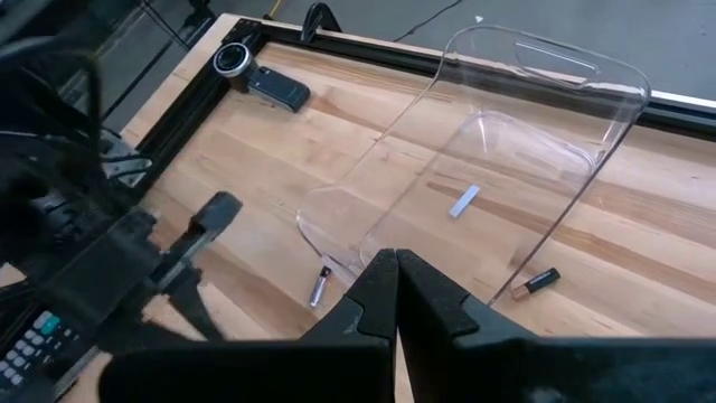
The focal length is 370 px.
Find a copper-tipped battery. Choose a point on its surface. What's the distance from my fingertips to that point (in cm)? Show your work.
Where the fingertips would meet: at (400, 264), depth ≈ 10.9 cm
Copper-tipped battery: at (550, 275), depth ≈ 31.4 cm
Forward = object depth - fingertip depth = 31.4 - 10.9 = 20.5 cm
Right of the fingertips ≈ 15.0 cm
Down from the fingertips ≈ 4.5 cm
Distance = √(forward² + right² + down²) = √(20.5² + 15.0² + 4.5²) = 25.8 cm
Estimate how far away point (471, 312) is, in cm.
6.7
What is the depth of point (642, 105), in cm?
34.8
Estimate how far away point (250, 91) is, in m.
0.57
